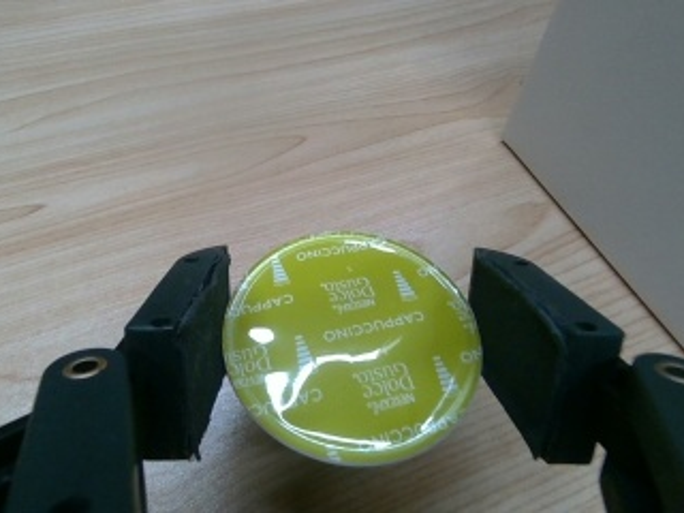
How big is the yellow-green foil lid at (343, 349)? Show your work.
True span ≈ 4.6 cm
Edges: (225, 349), (479, 349)
Apparent span = 479 − 225 = 254 px
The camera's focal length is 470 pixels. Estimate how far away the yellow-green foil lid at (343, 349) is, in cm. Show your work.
Distance from the camera = focal length × true span ÷ apparent span = 470 × 4.6 ÷ 254 = 8.5 cm
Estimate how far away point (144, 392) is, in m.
0.071
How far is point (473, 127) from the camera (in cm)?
18.8
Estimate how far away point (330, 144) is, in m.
0.181
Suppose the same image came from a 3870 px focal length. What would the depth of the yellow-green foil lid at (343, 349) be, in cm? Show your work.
Distance from the camera = focal length × true span ÷ apparent span = 3870 × 4.6 ÷ 254 = 70.1 cm
